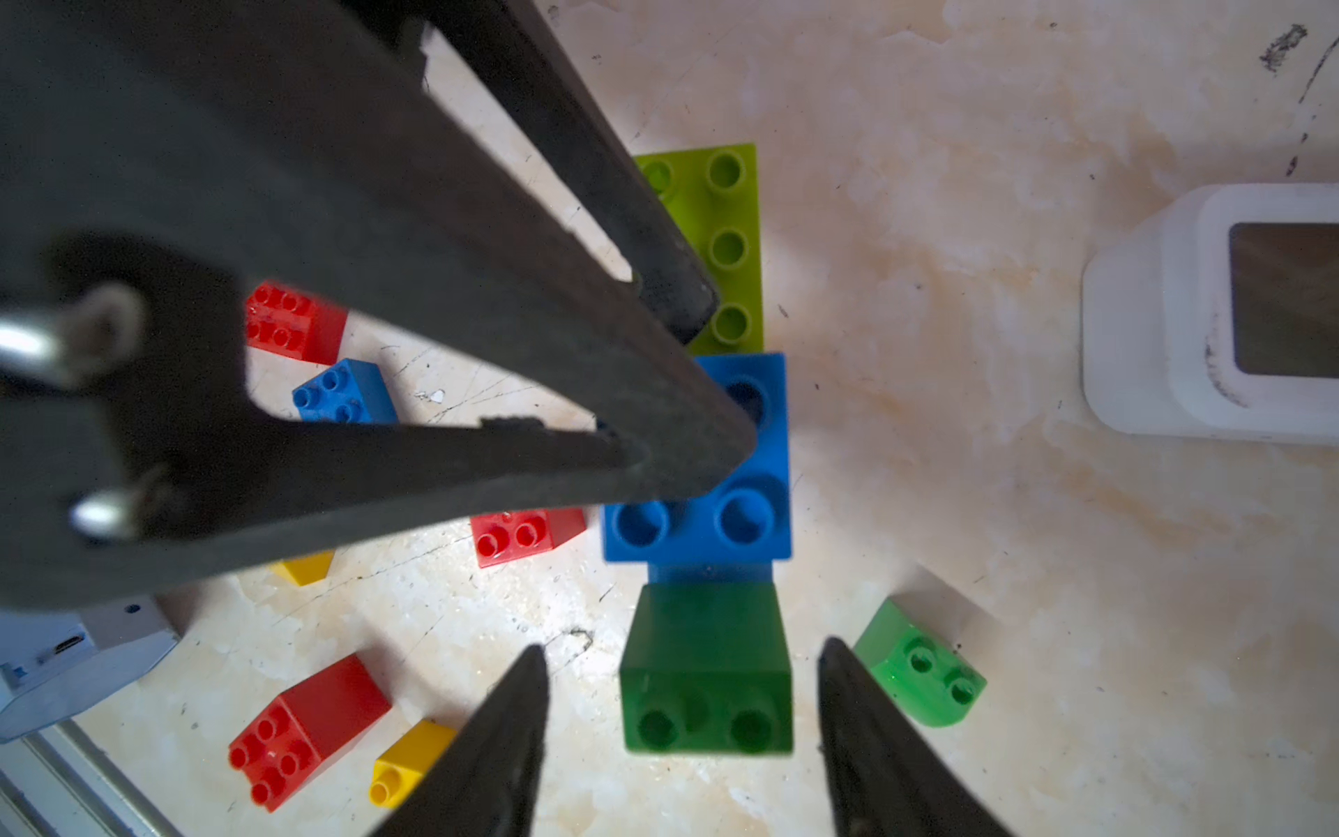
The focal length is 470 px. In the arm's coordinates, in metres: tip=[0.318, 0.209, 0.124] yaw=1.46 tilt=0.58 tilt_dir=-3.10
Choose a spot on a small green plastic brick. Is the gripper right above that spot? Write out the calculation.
Small green plastic brick: pixel (704, 672)
Spot straight below the gripper: (677, 678)
Gap right in the image ≈ 0.006 m
Gap up in the image ≈ 0.007 m
Image right, in the arm's axes = (cos(yaw), sin(yaw)) = (cos(1.46), sin(1.46)) = (0.111, 0.994)
Image up, in the arm's axes = (-sin(yaw), cos(yaw)) = (-0.994, 0.111)
Move = gap right × image right + gap up × image up = 0.006 × (0.111, 0.994) + 0.007 × (-0.994, 0.111) = (-0.006, 0.007) m
Goal = tip + move = (0.318, 0.209) + (-0.006, 0.007) = (0.312, 0.216) m
Length of the move = √((-0.006)² + 0.007²) = 0.009 m
Lined up (within 0.02 m)? 0.009 < 0.02, so yes
